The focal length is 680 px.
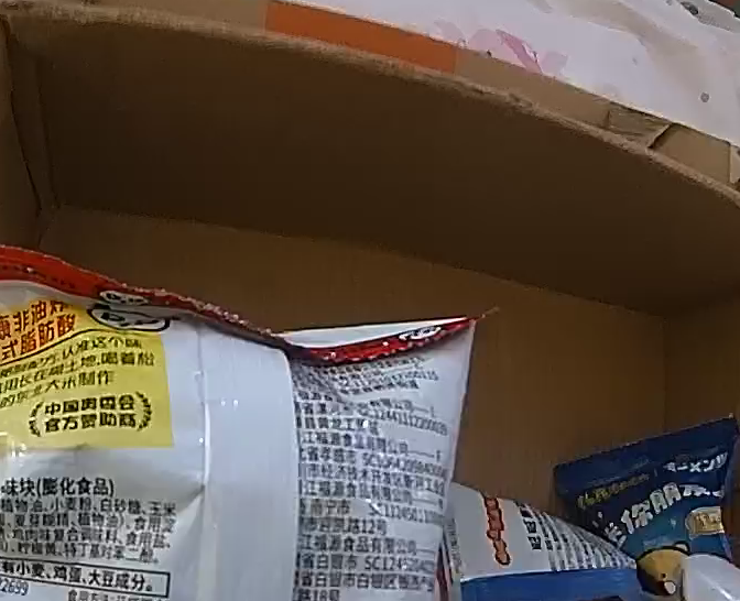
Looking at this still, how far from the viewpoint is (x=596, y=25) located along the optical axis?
0.658 m

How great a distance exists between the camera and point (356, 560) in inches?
3.27

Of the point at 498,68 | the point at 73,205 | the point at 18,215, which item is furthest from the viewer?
the point at 498,68

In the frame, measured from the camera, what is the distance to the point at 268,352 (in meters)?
0.092

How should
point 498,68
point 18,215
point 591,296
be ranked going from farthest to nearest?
point 498,68
point 591,296
point 18,215

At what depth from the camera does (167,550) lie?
0.247 feet

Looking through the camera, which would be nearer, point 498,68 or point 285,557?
point 285,557

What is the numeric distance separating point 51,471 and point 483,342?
0.201 meters

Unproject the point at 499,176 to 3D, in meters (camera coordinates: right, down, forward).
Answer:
(0.039, -0.036, 0.195)

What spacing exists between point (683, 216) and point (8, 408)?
0.201 meters

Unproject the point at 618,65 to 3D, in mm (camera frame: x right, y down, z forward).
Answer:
(249, -225, 597)

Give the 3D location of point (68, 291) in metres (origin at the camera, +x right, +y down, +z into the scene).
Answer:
(-0.042, -0.002, 0.090)

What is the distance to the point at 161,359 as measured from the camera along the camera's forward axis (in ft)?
0.282

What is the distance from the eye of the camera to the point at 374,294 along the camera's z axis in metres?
0.245

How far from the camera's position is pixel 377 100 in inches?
6.38

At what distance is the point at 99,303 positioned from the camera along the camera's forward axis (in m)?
0.090

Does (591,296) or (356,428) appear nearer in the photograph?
(356,428)

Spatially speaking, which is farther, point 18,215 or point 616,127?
point 616,127

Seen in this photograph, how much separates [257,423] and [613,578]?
0.540ft

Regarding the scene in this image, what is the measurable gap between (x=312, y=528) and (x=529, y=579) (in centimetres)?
13.6

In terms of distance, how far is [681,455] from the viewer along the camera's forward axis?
226 millimetres

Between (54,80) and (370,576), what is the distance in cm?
13.3

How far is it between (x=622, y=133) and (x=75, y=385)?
0.348 metres
